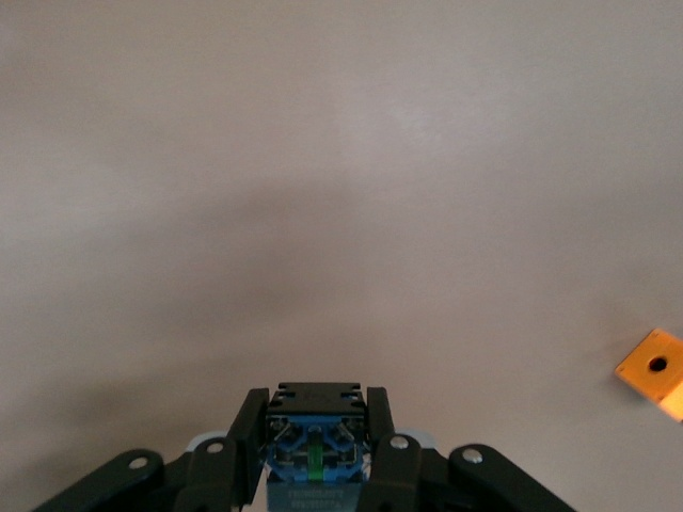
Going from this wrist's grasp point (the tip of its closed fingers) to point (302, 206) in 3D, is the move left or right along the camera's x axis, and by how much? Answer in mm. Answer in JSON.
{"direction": "left", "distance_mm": 35}

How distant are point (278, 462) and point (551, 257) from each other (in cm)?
43.0

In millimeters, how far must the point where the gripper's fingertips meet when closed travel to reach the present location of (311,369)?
352

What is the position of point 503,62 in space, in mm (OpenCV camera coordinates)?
(165, -203, 425)

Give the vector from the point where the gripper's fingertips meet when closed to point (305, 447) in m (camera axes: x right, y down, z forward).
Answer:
(-0.002, 0.005, -0.023)

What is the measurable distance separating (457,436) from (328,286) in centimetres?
26.2

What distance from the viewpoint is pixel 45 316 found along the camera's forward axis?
1.588ft

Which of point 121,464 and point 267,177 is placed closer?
point 121,464

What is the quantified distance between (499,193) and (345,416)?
381 mm

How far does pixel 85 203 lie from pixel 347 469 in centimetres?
44.7

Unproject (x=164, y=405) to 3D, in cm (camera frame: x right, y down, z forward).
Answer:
(-22.5, 18.6, 51.5)

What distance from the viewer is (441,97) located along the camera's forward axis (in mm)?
434

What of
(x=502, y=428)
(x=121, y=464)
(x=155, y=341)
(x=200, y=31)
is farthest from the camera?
(x=502, y=428)

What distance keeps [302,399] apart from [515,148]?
0.40 metres

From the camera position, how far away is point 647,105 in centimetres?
43.6

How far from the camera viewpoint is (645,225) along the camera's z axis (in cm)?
46.7

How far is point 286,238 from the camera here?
0.47m

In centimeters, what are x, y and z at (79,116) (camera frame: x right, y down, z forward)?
(-28.2, -15.0, 43.5)

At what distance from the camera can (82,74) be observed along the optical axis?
42.5 cm

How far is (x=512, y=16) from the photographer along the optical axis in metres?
0.41

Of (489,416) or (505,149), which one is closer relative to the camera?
(505,149)

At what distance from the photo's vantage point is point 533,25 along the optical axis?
417 mm

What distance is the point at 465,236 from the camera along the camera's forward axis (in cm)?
46.9

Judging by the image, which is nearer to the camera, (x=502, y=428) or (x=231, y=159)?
(x=231, y=159)

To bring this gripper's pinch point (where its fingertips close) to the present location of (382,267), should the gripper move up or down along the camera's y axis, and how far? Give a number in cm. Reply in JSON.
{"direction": "up", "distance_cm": 4.9}

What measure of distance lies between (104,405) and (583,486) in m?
0.64

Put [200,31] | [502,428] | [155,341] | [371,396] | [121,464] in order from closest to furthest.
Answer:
[121,464] < [371,396] < [200,31] < [155,341] < [502,428]
